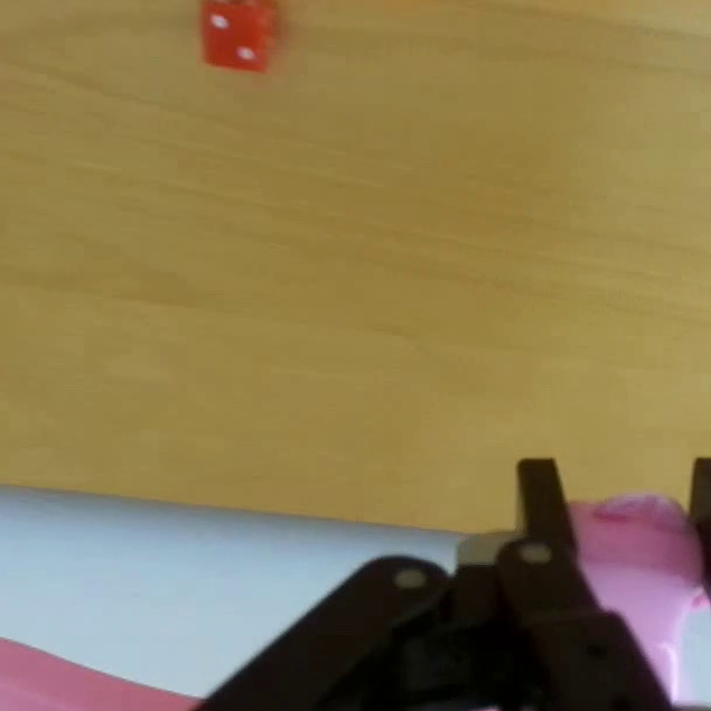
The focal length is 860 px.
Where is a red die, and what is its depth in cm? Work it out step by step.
Position in the image: (231, 54)
Opposite edges: (203, 35), (273, 35)
Size in the image = 273 - 203 = 70 px
Physical size ≈ 1.8 cm
Depth = focal length * physical size / size in the image = 860 * 1.8 / 70 = 22.1 cm
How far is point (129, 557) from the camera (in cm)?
38.3
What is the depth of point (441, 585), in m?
0.119
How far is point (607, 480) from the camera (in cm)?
35.2
